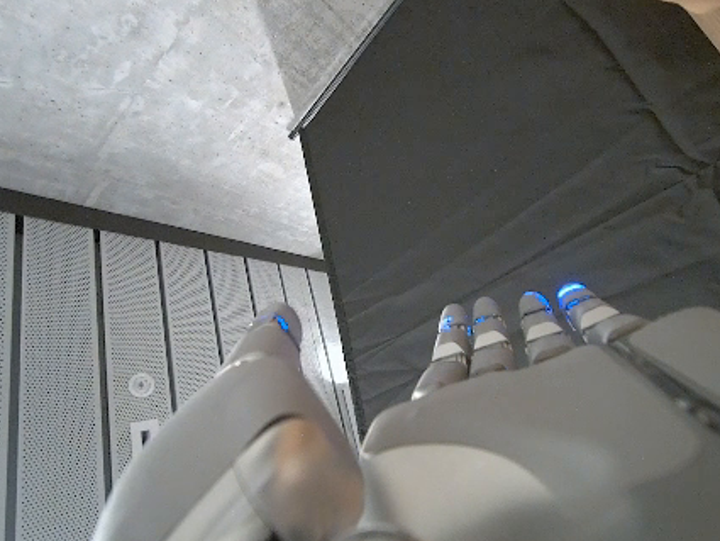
The offset in depth of the spot at pixel x=343, y=168 relative to the spot at pixel x=432, y=233 is 259 mm.
The offset in depth of the spot at pixel x=170, y=377 relative to the spot at pixel x=661, y=245 is 818 mm.
The offset in depth of the spot at pixel x=55, y=190 relative to the spot at pixel x=14, y=109 is 255 mm.
The range from the camera to the spot at pixel x=271, y=104 is 1228 mm.
The 3D distance between the spot at pixel x=343, y=168 and the spot at pixel x=661, y=245 comes to 788 mm.
